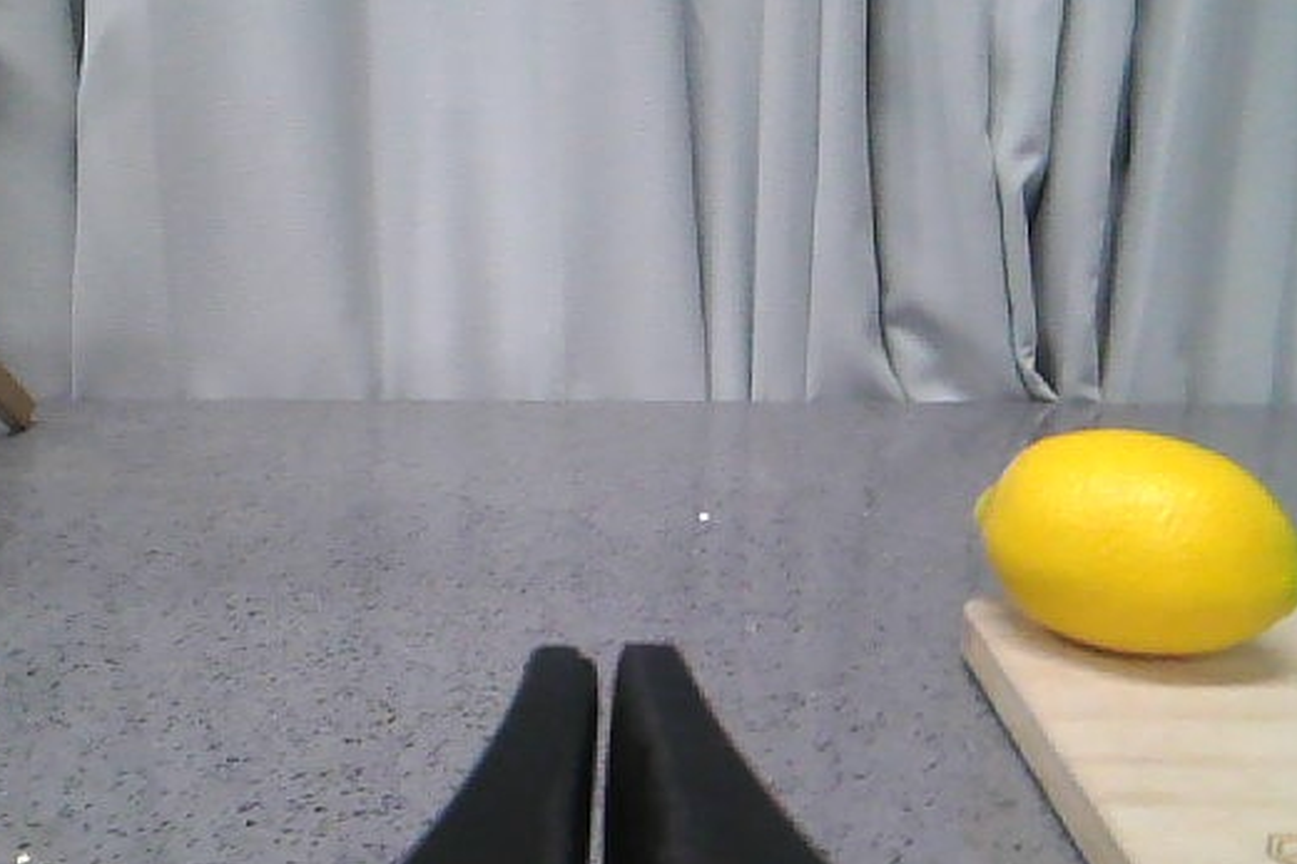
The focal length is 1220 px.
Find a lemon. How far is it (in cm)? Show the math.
Pixel: (1128, 539)
Edge pixels: (1146, 432), (1146, 653)
Size in the image = 653 − 432 = 221 px
Real size ≈ 6.4 cm
Distance from the camera = focal length × real size / size in the image = 1220 × 6.4 / 221 = 35.3 cm
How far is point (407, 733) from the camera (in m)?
0.358
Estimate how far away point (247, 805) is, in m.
0.322
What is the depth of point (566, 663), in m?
0.109
